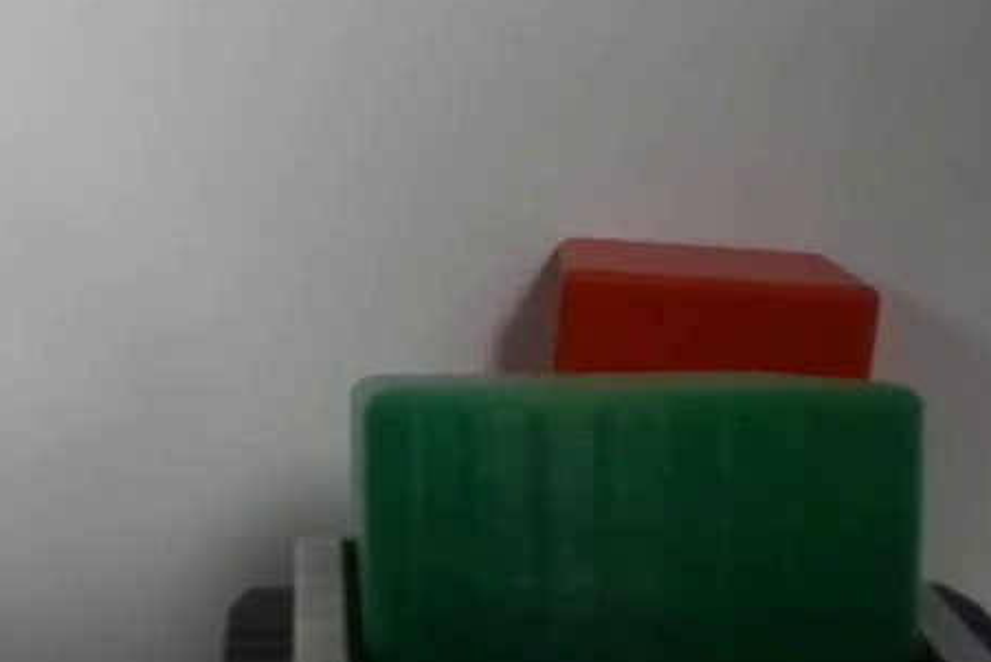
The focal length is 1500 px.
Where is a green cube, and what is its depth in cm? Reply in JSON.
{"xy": [644, 539], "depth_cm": 13.9}
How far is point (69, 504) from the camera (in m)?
0.320
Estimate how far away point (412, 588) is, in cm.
14.1
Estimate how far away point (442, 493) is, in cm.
13.9
